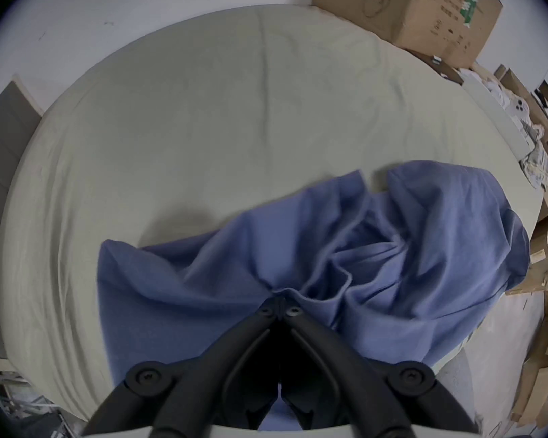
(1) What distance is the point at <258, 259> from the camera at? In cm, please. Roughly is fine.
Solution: 13 cm or so.
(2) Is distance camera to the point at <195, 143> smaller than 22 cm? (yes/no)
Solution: yes
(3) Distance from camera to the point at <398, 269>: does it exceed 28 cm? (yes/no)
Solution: no
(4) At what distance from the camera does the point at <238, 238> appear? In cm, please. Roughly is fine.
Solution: The point at <238, 238> sits about 13 cm away.
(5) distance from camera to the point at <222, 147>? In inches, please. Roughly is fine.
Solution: Approximately 7 in.
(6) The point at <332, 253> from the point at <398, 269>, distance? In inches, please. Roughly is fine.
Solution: Estimated: 2 in.
